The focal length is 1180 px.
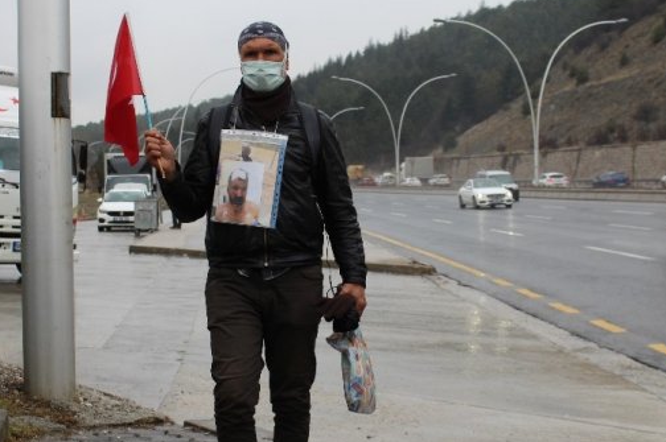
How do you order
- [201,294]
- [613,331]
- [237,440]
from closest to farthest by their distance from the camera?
1. [237,440]
2. [613,331]
3. [201,294]

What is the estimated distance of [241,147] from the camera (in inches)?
166

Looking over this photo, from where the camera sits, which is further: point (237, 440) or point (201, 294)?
point (201, 294)

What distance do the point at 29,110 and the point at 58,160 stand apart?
1.01ft

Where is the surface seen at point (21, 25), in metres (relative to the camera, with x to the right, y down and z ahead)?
(-1.67, -1.05, 6.33)

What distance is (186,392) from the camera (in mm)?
7340

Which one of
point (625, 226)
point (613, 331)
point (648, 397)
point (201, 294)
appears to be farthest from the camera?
point (625, 226)

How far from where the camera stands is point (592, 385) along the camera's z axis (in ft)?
27.0

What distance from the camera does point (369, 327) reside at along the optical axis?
10935 millimetres

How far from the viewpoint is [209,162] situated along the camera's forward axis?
4.36 meters

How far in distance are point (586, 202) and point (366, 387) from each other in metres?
43.7

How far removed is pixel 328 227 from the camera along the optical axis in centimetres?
445

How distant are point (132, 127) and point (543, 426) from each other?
312 centimetres

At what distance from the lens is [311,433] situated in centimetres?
629

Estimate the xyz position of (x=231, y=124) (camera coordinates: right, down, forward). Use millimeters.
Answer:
(-368, -351, 4306)

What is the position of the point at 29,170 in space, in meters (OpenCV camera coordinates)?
(-1.63, -0.27, 6.31)

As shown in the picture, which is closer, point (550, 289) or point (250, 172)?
point (250, 172)

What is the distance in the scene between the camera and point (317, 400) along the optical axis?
284 inches

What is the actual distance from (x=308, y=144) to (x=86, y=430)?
2.44 metres

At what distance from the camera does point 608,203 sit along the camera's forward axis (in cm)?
4495

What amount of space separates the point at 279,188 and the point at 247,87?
38 centimetres

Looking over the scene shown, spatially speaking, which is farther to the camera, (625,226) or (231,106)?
(625,226)

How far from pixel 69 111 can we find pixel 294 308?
105 inches
